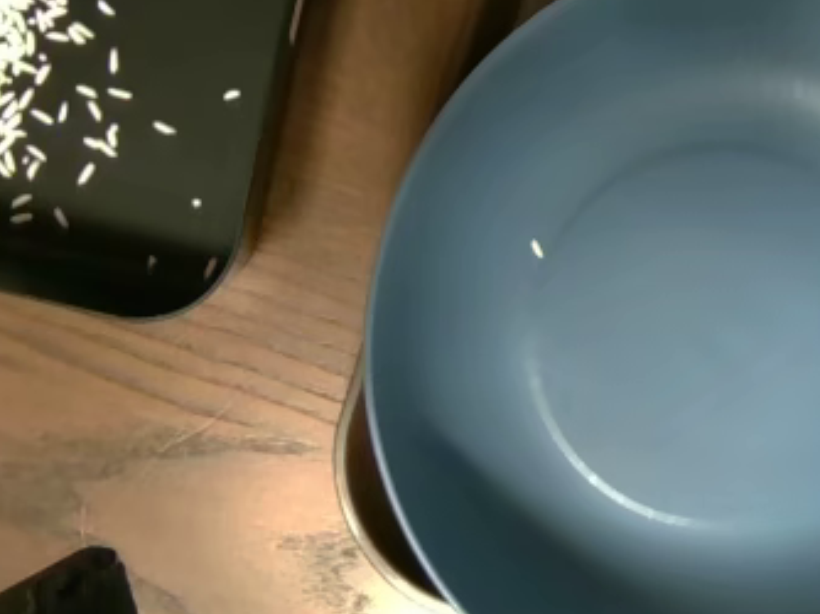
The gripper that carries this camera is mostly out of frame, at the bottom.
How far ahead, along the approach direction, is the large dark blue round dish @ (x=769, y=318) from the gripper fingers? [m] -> 0.146m
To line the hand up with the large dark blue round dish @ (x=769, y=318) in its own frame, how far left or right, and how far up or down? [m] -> 0.081m to the right, then 0.038m down
